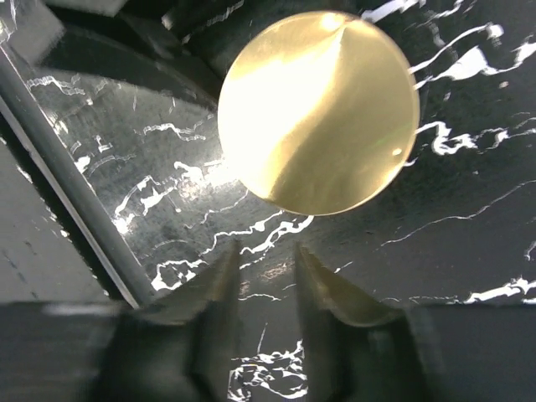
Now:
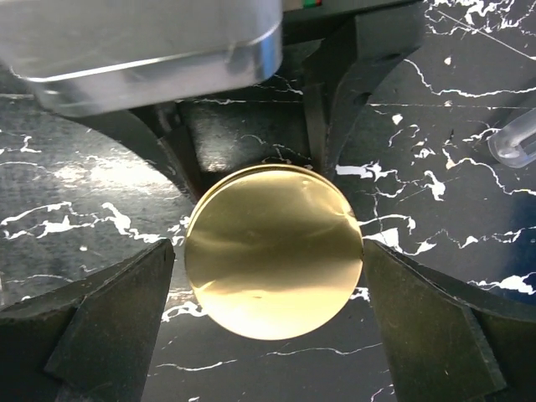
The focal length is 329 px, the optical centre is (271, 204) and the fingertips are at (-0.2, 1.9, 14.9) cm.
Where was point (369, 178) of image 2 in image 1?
[413, 6]
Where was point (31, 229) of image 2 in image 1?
[136, 211]
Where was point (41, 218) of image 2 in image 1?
[138, 198]
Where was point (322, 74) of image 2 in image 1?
out of view
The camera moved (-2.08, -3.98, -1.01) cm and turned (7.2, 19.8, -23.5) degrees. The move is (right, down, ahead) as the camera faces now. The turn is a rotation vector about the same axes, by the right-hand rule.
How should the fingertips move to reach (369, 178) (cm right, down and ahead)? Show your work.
Same point in image 1: (413, 6)
Lens distortion: small
Corrected for the turn = (413, 6) rotated by (-7.2, -19.8, 23.5) degrees = (338, 115)
Shift in y = 115 - 178 = -63 px
Pixels from centre = 115 - 204 = -89 px
Depth = (focal length * move down - pixels from centre * move ahead) / shift = (329 * (-3.98) - (-89) * (-1.01)) / (-63) = (-1309.42 - 89.89) / (-63) = -1399.31 / (-63) = 22.2 cm
Right of the camera = (x - centre x) * depth / focal length = (369 - 271) * 22.2 / 329 = 6.6 cm
Down from the camera = (y - centre y) * depth / focal length = (178 - 204) * 22.2 / 329 = -1.8 cm
From the fingertips = (right, down, depth) - fingertips = (6.6, -1.8, 22.2) - (-0.2, 1.9, 14.9) = (6.8, -3.7, 7.3) cm
Would closing now pinch that exact spot? no
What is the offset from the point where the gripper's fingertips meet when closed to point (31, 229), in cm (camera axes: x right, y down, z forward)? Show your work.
Same point in image 1: (136, 211)
Lens distortion: small
Corrected for the turn = (136, 211) rotated by (-7.2, -19.8, 23.5) degrees = (-21, 164)
Shift in y = 164 - 229 = -65 px
Pixels from centre = 164 - 204 = -40 px
Depth = (focal length * move down - pixels from centre * move ahead) / shift = (329 * (-3.98) - (-40) * (-1.01)) / (-65) = (-1309.42 - 40.4) / (-65) = -1349.82 / (-65) = 20.8 cm
Right of the camera ~ -15.4 cm
Down from the camera ~ 1.6 cm
From the fingertips = (right, down, depth) - fingertips = (-15.4, 1.6, 20.8) - (-0.2, 1.9, 14.9) = (-15.2, -0.3, 5.9) cm
Would closing now pinch that exact spot? no
